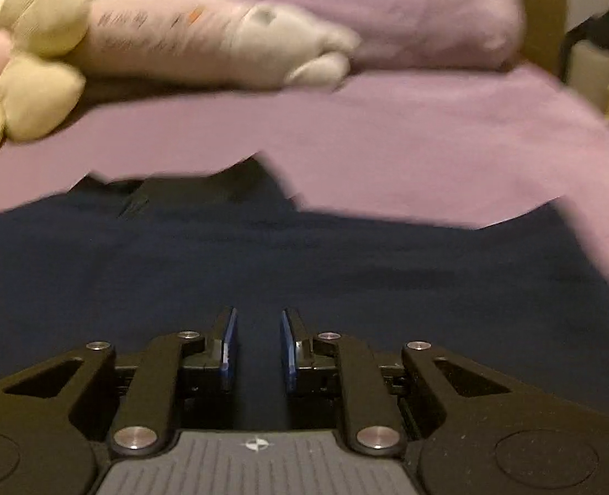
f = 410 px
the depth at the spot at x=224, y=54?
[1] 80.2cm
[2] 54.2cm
2
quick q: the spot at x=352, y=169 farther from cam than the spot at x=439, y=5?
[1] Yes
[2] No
2
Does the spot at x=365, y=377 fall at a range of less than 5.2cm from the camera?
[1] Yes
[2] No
2
